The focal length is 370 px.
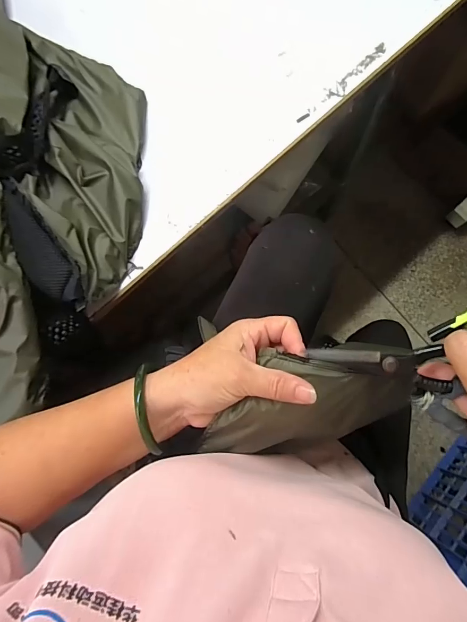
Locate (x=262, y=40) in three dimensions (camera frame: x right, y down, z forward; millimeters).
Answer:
(41, -356, 471)

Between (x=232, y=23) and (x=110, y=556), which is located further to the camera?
(x=232, y=23)

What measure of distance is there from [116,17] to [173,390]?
50.3cm

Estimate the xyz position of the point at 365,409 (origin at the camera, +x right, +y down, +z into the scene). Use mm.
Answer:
(121, 89, 324)

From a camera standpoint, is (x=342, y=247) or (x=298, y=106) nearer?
(x=298, y=106)

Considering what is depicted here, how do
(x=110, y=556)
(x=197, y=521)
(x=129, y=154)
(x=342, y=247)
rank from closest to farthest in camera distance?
(x=110, y=556) → (x=197, y=521) → (x=129, y=154) → (x=342, y=247)

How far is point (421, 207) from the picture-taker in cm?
108.9

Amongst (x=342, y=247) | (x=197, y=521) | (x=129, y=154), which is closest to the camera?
(x=197, y=521)

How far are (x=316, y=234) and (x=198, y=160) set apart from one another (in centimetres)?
17.5

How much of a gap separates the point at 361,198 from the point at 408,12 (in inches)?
28.19

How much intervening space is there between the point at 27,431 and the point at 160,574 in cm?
15.6

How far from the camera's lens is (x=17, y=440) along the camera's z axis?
0.994 feet

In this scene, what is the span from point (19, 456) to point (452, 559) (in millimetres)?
868

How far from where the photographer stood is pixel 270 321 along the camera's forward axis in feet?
1.014

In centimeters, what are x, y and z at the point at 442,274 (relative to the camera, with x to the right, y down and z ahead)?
(69.4, -12.2, 114.3)

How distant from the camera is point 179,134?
1.543 feet

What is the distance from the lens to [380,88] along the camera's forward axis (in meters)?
0.588

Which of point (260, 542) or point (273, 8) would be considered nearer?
point (260, 542)

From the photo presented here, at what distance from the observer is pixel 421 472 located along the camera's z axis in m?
1.072

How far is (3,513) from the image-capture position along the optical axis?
0.965 ft

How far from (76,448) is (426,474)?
1.098m

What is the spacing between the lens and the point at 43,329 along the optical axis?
44.3cm

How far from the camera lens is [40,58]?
1.593ft
